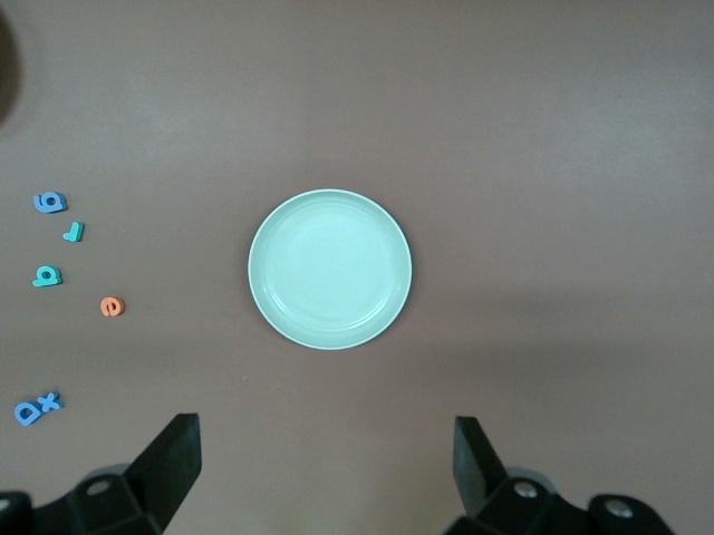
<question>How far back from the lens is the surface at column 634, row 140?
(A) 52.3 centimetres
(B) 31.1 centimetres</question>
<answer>(A)</answer>
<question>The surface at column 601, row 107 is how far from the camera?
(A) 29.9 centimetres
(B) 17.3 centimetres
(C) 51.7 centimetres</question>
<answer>(C)</answer>
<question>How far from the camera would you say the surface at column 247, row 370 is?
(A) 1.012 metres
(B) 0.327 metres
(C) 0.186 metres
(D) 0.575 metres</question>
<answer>(D)</answer>
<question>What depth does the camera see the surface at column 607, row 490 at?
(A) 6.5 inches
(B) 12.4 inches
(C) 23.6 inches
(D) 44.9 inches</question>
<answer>(C)</answer>
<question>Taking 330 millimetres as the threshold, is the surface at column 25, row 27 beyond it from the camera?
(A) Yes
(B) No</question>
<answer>(A)</answer>
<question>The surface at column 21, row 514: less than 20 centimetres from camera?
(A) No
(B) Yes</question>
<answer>(B)</answer>
